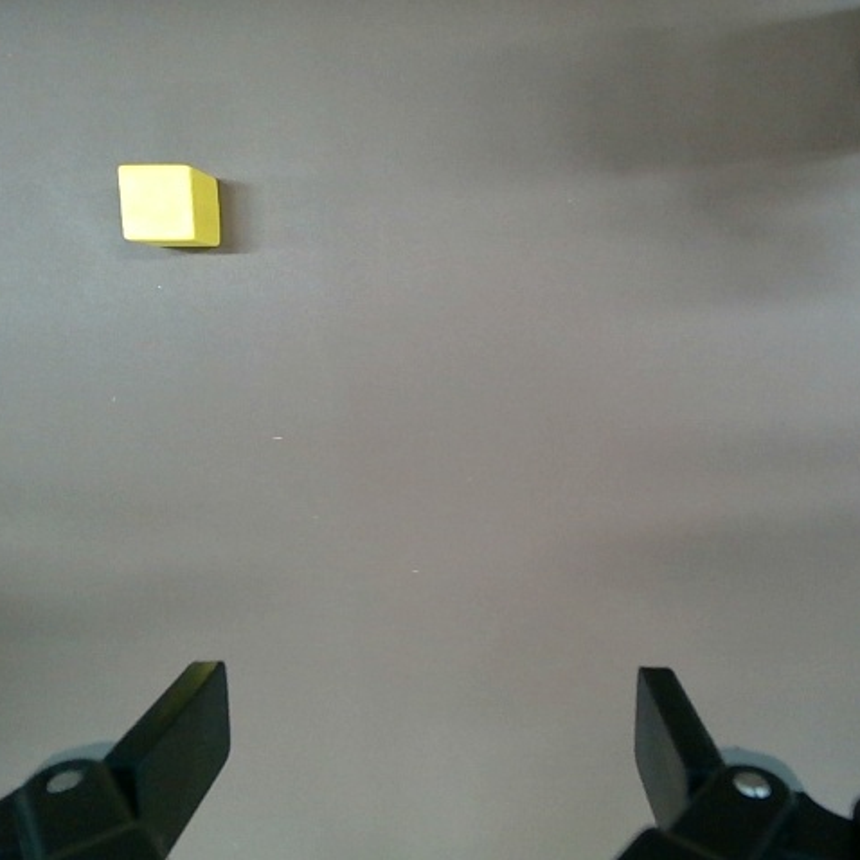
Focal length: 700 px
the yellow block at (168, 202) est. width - 6.7 centimetres
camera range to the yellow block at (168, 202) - 46.5 centimetres
